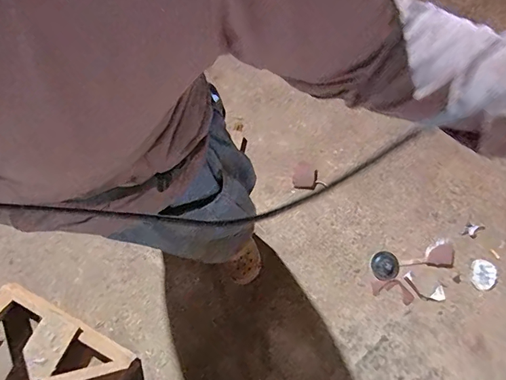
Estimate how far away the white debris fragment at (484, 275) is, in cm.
134.0
